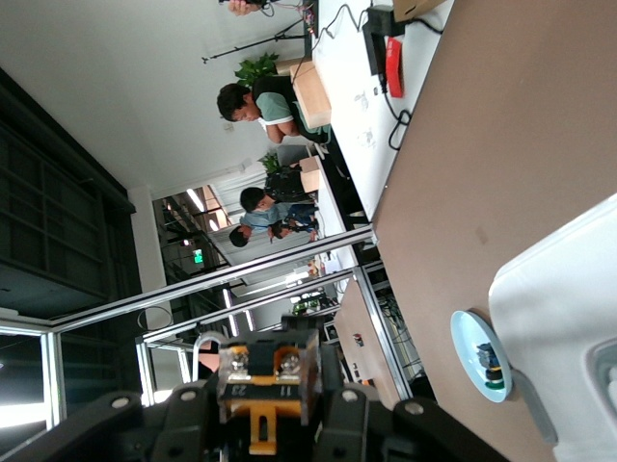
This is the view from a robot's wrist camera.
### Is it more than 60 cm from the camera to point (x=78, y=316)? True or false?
True

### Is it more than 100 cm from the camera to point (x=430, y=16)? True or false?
False

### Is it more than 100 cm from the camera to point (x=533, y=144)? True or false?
False

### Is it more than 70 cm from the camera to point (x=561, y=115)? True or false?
False

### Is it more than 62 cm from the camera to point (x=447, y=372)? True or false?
True

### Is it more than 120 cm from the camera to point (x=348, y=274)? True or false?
True

